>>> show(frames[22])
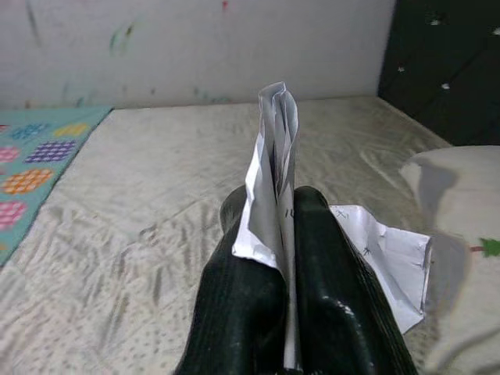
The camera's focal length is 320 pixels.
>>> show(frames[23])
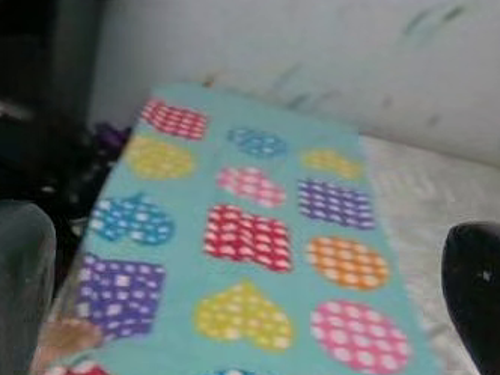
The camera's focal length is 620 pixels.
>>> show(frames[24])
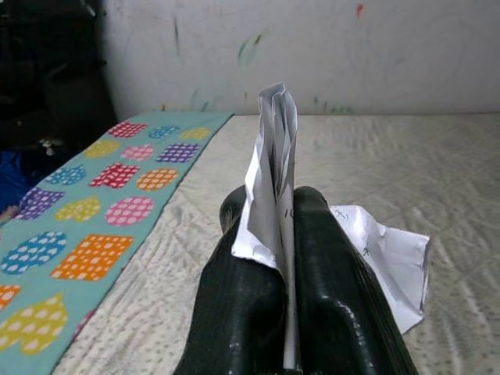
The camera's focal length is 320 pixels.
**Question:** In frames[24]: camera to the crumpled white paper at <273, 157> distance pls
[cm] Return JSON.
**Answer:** {"answer_cm": 8.7}

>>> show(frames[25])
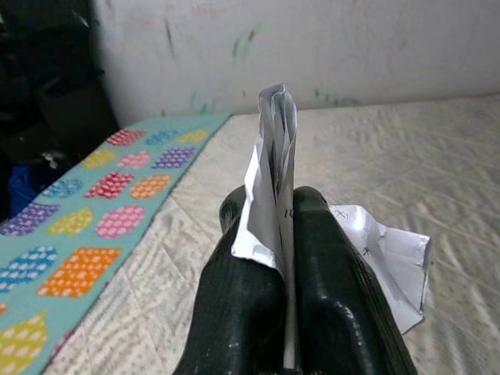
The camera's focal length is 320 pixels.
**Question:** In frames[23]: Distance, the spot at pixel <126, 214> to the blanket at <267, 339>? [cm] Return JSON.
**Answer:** {"answer_cm": 28.1}

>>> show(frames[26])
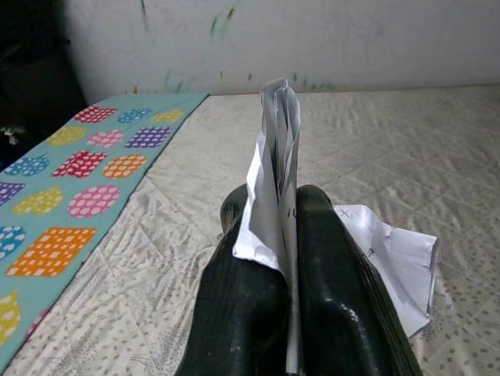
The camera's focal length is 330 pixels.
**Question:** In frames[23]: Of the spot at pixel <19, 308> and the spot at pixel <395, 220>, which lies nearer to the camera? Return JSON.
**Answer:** {"answer": "spot at pixel <19, 308>"}

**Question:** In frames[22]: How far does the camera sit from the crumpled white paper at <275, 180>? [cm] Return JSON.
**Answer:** {"answer_cm": 8.5}

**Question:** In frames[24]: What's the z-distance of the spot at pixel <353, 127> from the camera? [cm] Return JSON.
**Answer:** {"answer_cm": 118.9}

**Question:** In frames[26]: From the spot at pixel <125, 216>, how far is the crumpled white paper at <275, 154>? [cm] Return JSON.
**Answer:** {"answer_cm": 76.0}

